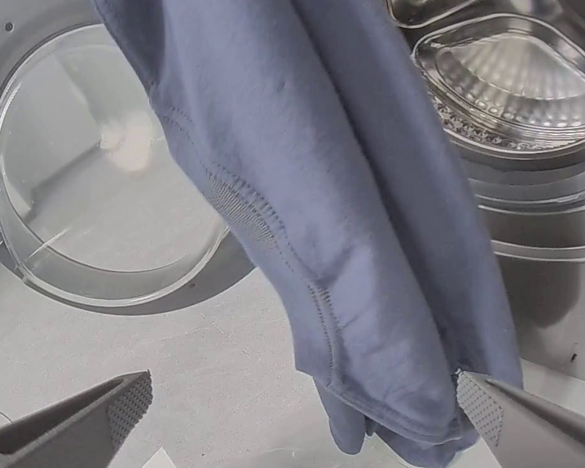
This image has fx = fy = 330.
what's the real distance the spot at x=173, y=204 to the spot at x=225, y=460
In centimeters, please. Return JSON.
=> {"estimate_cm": 44.3}
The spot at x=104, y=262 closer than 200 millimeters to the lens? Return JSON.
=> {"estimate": false}
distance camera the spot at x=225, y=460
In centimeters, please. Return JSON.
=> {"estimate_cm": 50.4}
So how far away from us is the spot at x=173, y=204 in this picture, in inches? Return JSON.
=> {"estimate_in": 15.3}
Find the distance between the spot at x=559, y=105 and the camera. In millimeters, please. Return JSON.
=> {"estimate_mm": 404}
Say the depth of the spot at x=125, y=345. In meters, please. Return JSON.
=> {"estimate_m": 0.814}
